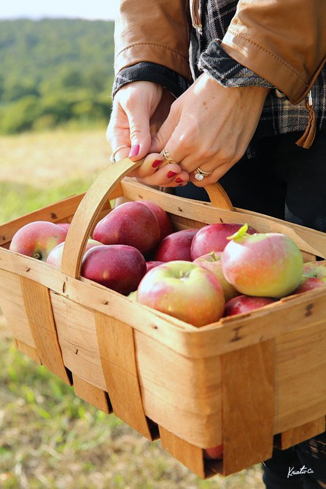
To grasp the wooden slat of basket located at (252,404), what opening width is needed, in cm? Roughly is fine. -> 5
What's the depth to the yellow-green apple located at (183,292), in cm? Roughly is fine. -> 69
Estimate the physical length of the yellow-green apple located at (183,292) from the picture. [cm] Roughly is fine. -> 8
What depth would a depth sensor at the camera report for the wooden slat of basket located at (252,404), in cm? Roughly is fine. -> 67
